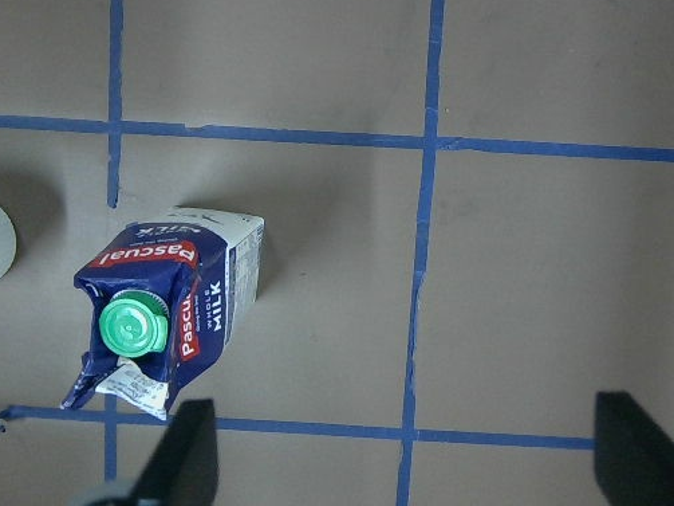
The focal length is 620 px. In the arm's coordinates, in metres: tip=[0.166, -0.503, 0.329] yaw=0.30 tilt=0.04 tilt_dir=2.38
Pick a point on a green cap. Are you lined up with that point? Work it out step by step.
Green cap: at (133, 321)
Where the gripper would land: (380, 233)
Gap right in the picture ≈ -0.125 m
Gap up in the picture ≈ -0.014 m
Picture right, in the arm's axes = (cos(yaw), sin(yaw)) = (cos(0.30), sin(0.30)) = (0.955, 0.296)
Picture up, in the arm's axes = (-sin(yaw), cos(yaw)) = (-0.296, 0.955)
Move = gap right × picture right + gap up × picture up = -0.125 × (0.955, 0.296) + (-0.014) × (-0.296, 0.955) = (-0.115, -0.050) m
Goal = tip + move = (0.166, -0.503) + (-0.115, -0.050) = (0.051, -0.553) m
Length of the move = √((-0.115)² + (-0.050)²) = 0.125 m
Lined up (within 0.02 m)? 0.125 ≥ 0.02, so no
